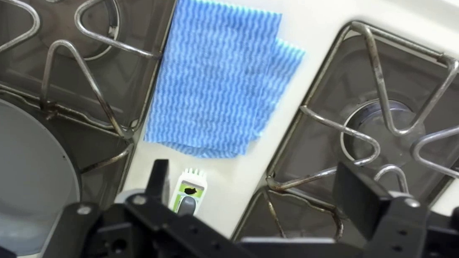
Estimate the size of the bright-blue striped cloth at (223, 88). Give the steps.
Actual size ≈ 17.5 cm
Endpoints: (206, 157), (245, 7)
Size in the image = sqrt((245 - 206)^2 + (157 - 7)^2) = 155 px
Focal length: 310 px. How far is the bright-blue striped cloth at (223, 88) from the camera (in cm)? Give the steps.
Distance from the camera = focal length * actual size / size in the image = 310 * 17.5 / 155 = 35.0 cm
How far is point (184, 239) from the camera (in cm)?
8.7
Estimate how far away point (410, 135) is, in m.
0.36
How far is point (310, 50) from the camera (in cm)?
34.1
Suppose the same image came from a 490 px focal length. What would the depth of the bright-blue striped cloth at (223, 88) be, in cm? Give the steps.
Distance from the camera = focal length * actual size / size in the image = 490 * 17.5 / 155 = 55.3 cm
